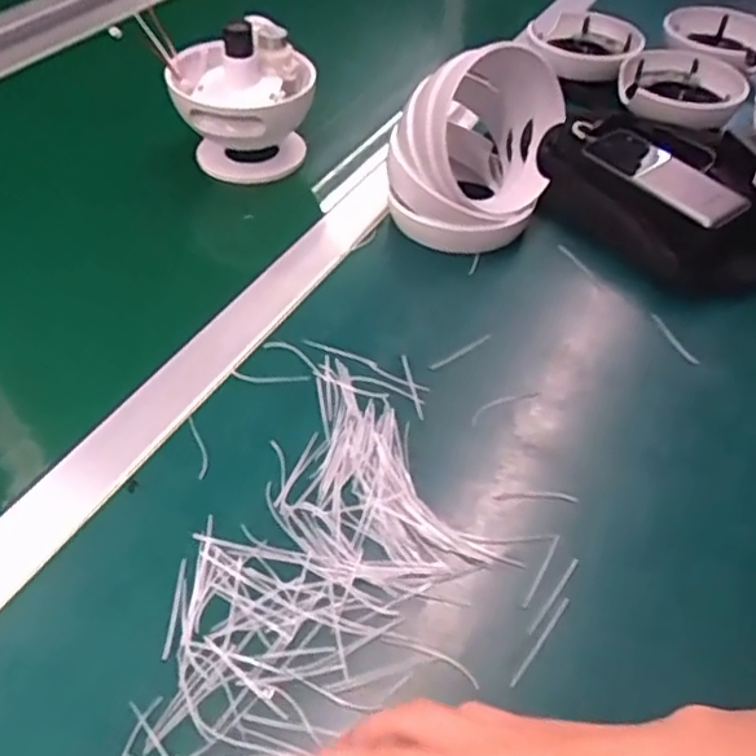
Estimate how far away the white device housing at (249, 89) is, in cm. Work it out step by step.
Endpoints: (250, 14), (250, 184)
Actual span ≈ 13.9 cm
Span in the image = 184 − 14 = 170 px
Focal length ≈ 770 px
Depth = focal length × actual span / span in the image = 770 × 13.9 / 170 = 63.0 cm
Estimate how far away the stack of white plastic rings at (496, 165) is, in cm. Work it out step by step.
Endpoints: (478, 47), (478, 254)
Actual span ≈ 15.2 cm
Span in the image = 254 − 47 = 207 px
Depth = focal length × actual span / span in the image = 770 × 15.2 / 207 = 56.5 cm
